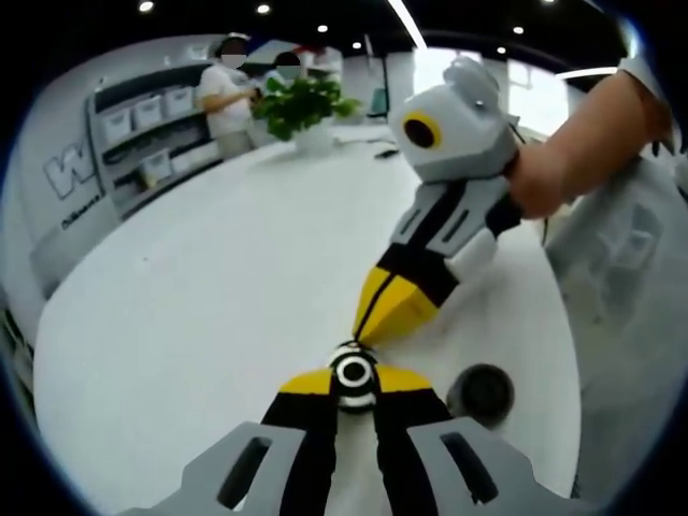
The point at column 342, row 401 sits 11.1 centimetres from the camera.
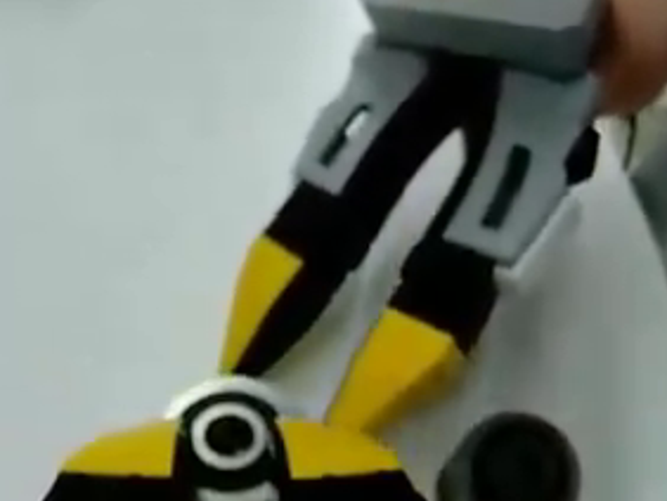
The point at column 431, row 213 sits 23.5 centimetres from the camera.
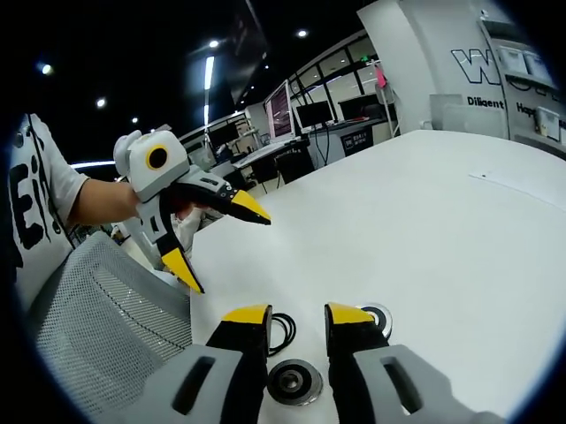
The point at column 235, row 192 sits 20.0 centimetres from the camera.
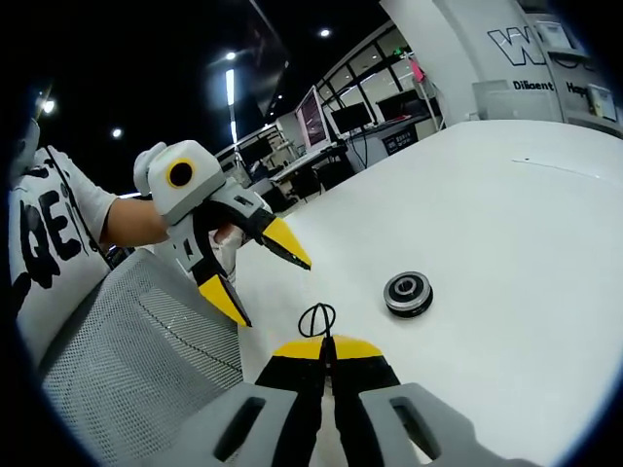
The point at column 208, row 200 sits 18.5 centimetres from the camera.
